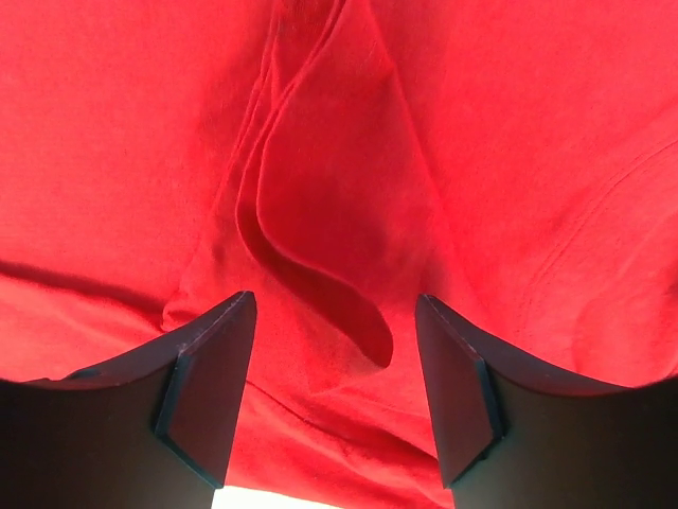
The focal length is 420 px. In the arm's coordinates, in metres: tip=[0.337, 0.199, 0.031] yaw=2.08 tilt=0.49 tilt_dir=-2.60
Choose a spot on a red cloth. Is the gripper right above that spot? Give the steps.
Red cloth: at (335, 158)
Where the gripper would land: (333, 293)
Offset right in the picture ≈ 0.000 m
Offset up in the picture ≈ 0.051 m
Picture right, in the arm's axes = (cos(yaw), sin(yaw)) = (cos(2.08), sin(2.08)) = (-0.487, 0.873)
Picture up, in the arm's axes = (-sin(yaw), cos(yaw)) = (-0.873, -0.487)
Move = offset right × picture right + offset up × picture up = 0.000 × (-0.487, 0.873) + 0.051 × (-0.873, -0.487) = (-0.045, -0.025) m
New position = tip + move = (0.337, 0.199) + (-0.045, -0.025) = (0.292, 0.174) m
Length of the move = √((-0.045)² + (-0.025)²) = 0.051 m
Lined up (within 0.02 m)? 0.051 ≥ 0.02, so no
